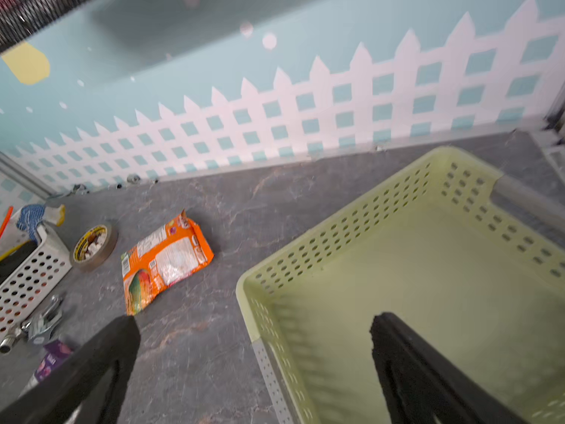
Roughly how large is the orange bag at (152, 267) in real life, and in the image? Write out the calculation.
Real span ≈ 15.3 cm
Edge pixels: (124, 288), (201, 233)
Apparent span = √((201 - 124)² + (288 - 233)²) = 95 px
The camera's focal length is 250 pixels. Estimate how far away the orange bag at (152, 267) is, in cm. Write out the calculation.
Distance from the camera = focal length · real span / apparent span = 250 · 15.3 / 95 = 40.3 cm
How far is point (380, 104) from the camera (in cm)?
41.8
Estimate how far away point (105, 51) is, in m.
0.43
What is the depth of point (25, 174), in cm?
74.6
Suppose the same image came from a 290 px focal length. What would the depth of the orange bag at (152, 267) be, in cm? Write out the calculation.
Distance from the camera = focal length · real span / apparent span = 290 · 15.3 / 95 = 46.7 cm
